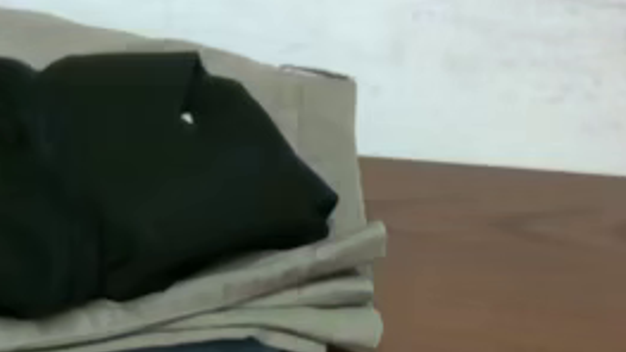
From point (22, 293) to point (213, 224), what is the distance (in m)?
0.083

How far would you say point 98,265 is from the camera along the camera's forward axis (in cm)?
34.0

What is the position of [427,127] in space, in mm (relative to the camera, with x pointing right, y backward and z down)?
(92, -612, -38)

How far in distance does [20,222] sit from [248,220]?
9.5cm

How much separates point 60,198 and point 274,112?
156 mm

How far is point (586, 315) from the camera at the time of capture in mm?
439

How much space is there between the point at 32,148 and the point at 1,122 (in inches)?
0.93

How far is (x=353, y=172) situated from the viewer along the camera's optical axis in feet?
1.480

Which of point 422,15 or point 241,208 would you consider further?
point 422,15

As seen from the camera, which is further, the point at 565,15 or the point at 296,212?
the point at 565,15

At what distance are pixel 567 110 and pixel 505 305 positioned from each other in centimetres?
22.4

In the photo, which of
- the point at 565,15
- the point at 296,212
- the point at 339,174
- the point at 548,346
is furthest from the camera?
the point at 565,15

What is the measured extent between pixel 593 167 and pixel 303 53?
25.4cm

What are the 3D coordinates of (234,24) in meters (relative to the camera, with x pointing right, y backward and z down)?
(-0.053, -0.581, -0.106)

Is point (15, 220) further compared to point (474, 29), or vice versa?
point (474, 29)

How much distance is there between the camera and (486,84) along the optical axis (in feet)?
1.957

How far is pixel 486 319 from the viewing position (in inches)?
16.93

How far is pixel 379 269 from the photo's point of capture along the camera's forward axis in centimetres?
47.1

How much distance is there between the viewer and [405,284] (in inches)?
17.97

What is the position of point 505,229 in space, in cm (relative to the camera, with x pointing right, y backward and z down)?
(13.5, -52.9, 3.7)

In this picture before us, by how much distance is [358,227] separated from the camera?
40.6cm

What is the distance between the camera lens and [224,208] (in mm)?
364

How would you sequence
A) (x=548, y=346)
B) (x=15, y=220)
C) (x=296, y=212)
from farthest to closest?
(x=548, y=346), (x=296, y=212), (x=15, y=220)
